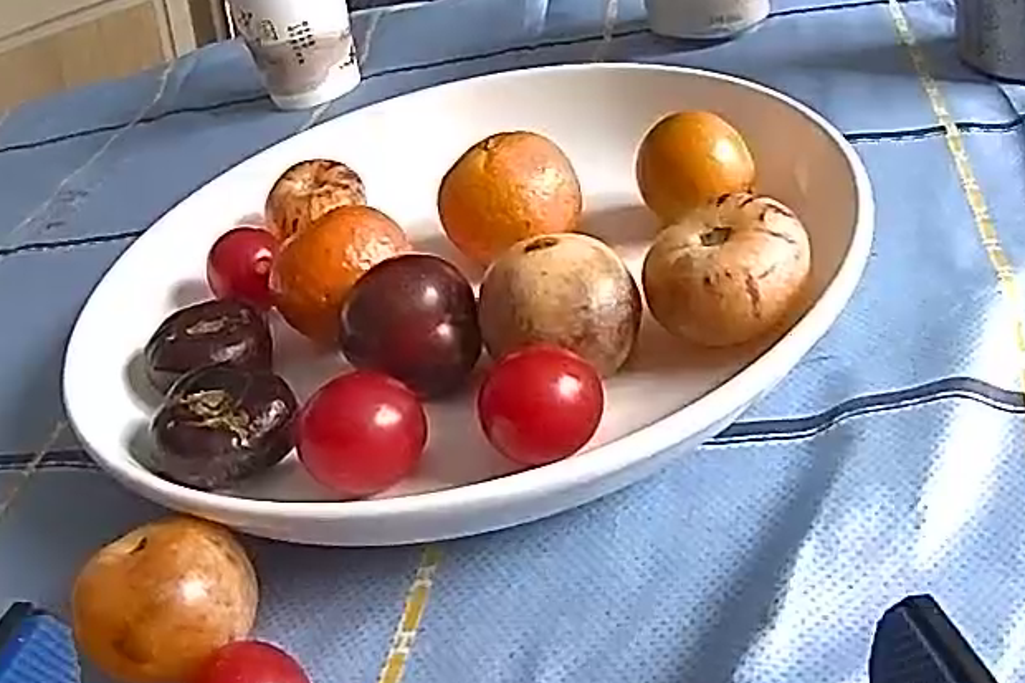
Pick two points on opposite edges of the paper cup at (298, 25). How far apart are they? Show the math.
Physical size: about 5.9 cm
Edge pixels: (249, 48), (346, 5)
Apparent size = sqrt((346 - 249)^2 + (48 - 5)^2) = 106 px
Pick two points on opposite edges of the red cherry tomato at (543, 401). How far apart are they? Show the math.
Physical size: about 3.0 cm
Edge pixels: (485, 431), (598, 375)
Apparent size = sqrt((598 - 485)^2 + (431 - 375)^2) = 126 px
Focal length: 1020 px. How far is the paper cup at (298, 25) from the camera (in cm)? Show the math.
Distance from the camera = focal length * physical size / apparent size = 1020 * 5.9 / 106 = 56.8 cm
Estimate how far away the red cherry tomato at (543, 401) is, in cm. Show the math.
Distance from the camera = focal length * physical size / apparent size = 1020 * 3.0 / 126 = 24.3 cm
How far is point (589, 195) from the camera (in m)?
0.38
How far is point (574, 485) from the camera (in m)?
0.21
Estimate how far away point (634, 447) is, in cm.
21.4
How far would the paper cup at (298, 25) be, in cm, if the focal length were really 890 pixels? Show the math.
Distance from the camera = focal length * physical size / apparent size = 890 * 5.9 / 106 = 49.5 cm
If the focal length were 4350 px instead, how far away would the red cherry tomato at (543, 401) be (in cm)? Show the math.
Distance from the camera = focal length * physical size / apparent size = 4350 * 3.0 / 126 = 103.6 cm
